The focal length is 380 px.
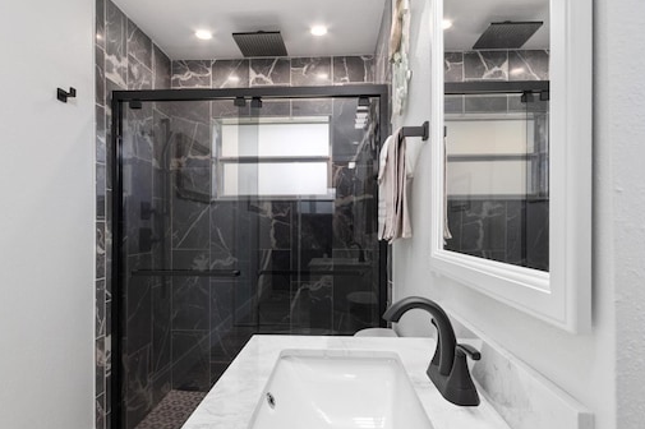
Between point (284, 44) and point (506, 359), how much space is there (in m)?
2.55

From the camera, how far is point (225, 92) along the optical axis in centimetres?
213

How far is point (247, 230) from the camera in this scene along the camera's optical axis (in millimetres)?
2112

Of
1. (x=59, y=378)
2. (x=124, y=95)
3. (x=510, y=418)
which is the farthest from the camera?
(x=124, y=95)

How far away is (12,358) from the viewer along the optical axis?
1451 mm

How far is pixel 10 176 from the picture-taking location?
57.9 inches

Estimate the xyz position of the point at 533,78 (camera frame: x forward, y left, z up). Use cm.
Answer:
(60, -32, 21)

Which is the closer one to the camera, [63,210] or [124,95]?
[63,210]

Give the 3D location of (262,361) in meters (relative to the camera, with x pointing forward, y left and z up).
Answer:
(0.89, 0.14, -0.35)

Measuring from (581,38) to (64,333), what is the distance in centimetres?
213

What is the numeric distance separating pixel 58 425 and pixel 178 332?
660mm

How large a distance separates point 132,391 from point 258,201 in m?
1.29

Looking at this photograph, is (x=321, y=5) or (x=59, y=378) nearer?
(x=59, y=378)

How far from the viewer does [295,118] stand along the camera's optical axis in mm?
2110

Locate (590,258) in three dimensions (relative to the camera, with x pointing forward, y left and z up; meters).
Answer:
(0.45, -0.31, -0.05)

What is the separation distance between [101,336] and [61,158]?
0.95 m

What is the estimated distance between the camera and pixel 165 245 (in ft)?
7.02

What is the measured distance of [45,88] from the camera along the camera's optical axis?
5.42 ft

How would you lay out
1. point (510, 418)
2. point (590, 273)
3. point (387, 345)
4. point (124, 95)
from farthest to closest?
point (124, 95)
point (387, 345)
point (510, 418)
point (590, 273)

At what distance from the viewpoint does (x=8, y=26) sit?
4.82 ft

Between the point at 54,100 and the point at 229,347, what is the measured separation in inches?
59.2

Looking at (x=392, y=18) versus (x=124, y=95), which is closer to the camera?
(x=392, y=18)

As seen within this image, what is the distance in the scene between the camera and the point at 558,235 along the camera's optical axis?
0.49 m
